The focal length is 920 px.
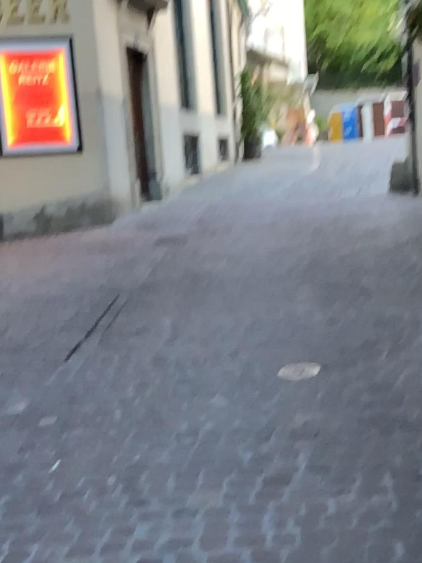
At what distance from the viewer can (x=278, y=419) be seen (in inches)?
151

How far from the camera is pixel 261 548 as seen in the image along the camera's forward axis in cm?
274

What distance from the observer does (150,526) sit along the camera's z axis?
9.71 feet

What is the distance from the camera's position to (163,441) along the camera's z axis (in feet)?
12.1

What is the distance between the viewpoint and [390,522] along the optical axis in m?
2.82

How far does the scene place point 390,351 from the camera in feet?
14.7
